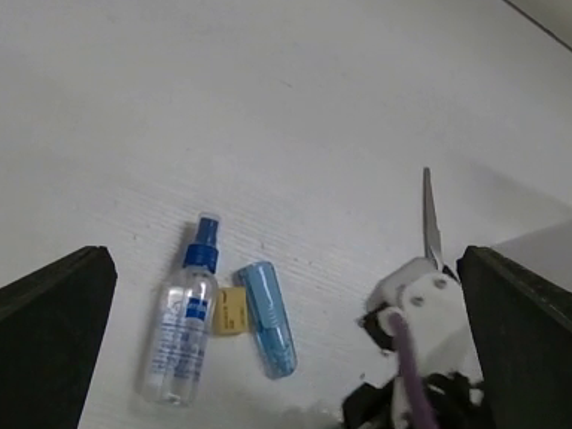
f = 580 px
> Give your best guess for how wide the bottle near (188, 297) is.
3.6 cm
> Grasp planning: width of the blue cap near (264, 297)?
2.7 cm
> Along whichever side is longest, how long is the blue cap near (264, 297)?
8.4 cm
